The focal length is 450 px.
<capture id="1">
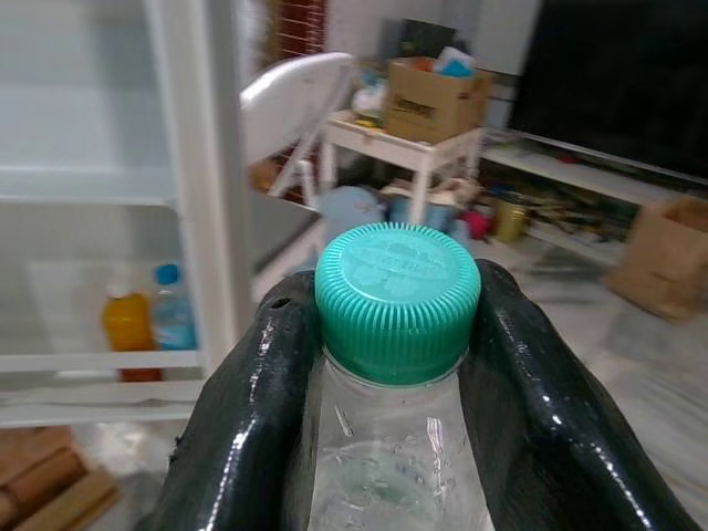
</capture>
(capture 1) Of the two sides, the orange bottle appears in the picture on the left.
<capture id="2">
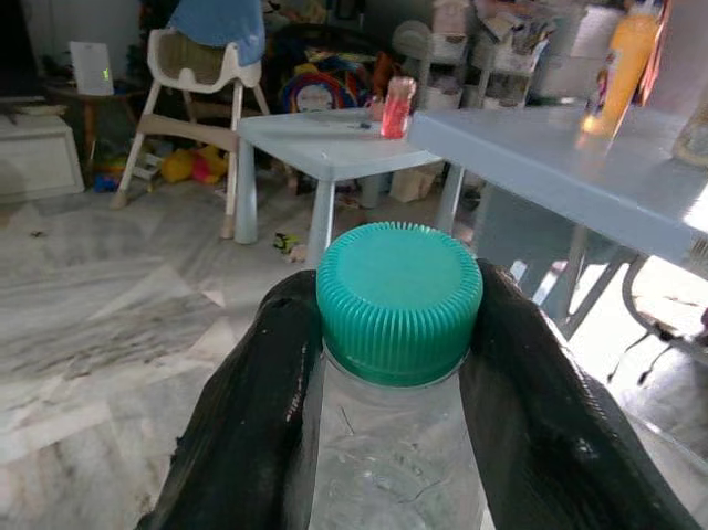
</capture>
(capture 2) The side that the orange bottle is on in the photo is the right.
